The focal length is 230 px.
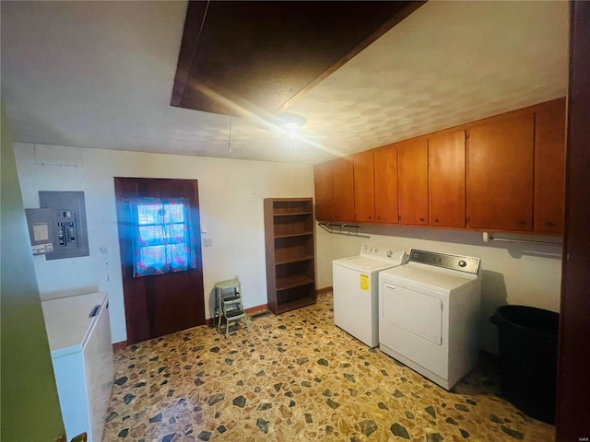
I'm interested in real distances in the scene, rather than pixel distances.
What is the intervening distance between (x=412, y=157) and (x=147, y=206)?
10.5 ft

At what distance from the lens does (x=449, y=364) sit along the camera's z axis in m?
2.05

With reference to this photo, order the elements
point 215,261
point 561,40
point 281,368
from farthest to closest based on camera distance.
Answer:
point 215,261
point 281,368
point 561,40

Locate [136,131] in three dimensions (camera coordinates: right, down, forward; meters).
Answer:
(-1.43, -0.81, 2.11)

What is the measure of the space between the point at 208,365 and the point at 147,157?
2.55 metres

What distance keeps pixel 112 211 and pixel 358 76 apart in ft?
9.75

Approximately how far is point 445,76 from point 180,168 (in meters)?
2.97

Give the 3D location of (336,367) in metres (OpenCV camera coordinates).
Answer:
(0.43, 1.50, 2.39)

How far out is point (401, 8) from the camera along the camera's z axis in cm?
81

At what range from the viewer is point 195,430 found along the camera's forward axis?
177 centimetres

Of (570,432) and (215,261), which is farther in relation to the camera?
(215,261)

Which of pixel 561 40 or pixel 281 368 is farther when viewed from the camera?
pixel 281 368

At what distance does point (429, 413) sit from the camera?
184 cm

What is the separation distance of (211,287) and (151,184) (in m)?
1.60

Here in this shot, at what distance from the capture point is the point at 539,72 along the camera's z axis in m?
1.34

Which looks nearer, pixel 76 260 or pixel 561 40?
pixel 561 40

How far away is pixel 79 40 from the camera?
97cm

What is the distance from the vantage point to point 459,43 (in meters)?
1.07

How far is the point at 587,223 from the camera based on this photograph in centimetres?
52

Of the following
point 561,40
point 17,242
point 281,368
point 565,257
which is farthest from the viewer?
point 281,368

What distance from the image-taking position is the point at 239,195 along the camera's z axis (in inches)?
140

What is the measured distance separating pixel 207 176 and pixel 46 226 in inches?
68.6

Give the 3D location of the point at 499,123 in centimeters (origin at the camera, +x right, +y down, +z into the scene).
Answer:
(174, -83, 199)
